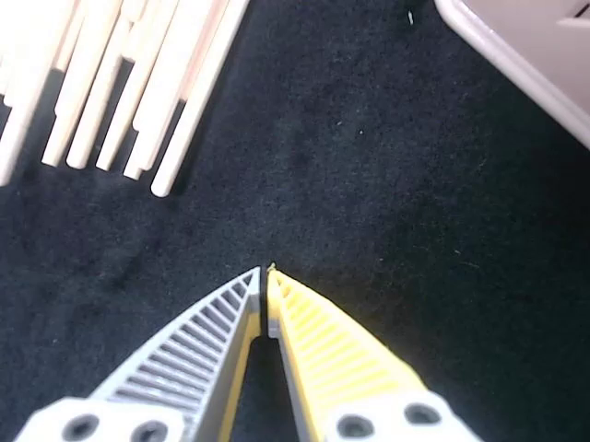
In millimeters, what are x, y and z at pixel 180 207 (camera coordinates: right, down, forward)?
(-40, -3, 160)

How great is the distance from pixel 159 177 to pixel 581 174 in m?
0.15

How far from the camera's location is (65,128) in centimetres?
16.6

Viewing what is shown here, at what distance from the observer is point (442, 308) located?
143 mm

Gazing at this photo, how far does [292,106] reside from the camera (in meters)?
0.15

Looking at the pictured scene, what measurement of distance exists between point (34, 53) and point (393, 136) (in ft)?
0.46

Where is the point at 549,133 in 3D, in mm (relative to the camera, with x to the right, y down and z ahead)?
(89, -28, 142)

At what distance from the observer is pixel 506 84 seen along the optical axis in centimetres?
14.4

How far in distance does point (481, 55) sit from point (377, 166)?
52mm

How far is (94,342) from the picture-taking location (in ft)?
0.52

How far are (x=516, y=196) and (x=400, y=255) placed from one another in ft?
0.14

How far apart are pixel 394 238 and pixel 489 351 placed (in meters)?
0.05

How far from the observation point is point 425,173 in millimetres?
144

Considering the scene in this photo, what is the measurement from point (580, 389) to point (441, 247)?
63mm

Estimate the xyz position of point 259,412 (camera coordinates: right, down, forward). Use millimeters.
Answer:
(-9, 71, 152)

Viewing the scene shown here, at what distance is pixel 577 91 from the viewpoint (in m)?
0.14

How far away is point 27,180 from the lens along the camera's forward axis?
0.17 metres

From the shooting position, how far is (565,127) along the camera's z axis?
14.2 cm
